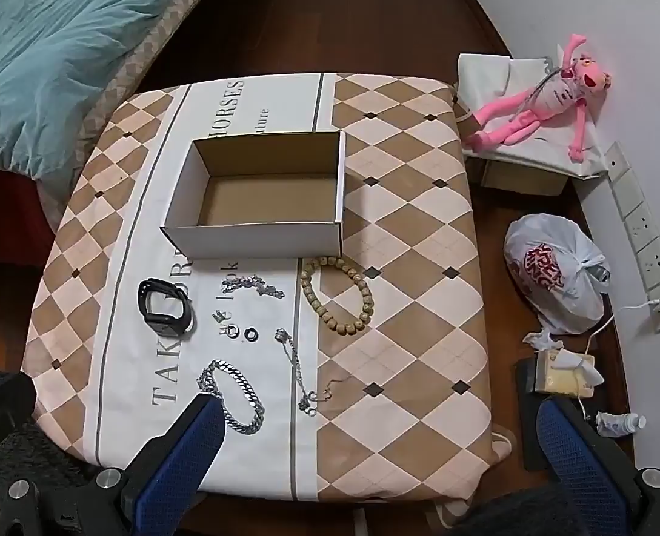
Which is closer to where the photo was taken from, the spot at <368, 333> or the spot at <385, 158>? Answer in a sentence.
Of the two, the spot at <368, 333> and the spot at <385, 158>, the one nearest the camera is the spot at <368, 333>.
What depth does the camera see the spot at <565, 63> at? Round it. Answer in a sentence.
Seen from the camera, the spot at <565, 63> lies at a depth of 68 cm.
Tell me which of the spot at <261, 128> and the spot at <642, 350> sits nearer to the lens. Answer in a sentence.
The spot at <261, 128> and the spot at <642, 350> differ in depth, and the closer of them is the spot at <261, 128>.
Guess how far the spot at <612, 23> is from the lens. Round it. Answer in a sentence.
The z-distance from the camera to the spot at <612, 23> is 54 cm.
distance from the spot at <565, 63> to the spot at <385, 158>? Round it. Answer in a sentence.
Taking depth into account, the spot at <565, 63> and the spot at <385, 158> are 66 cm apart.
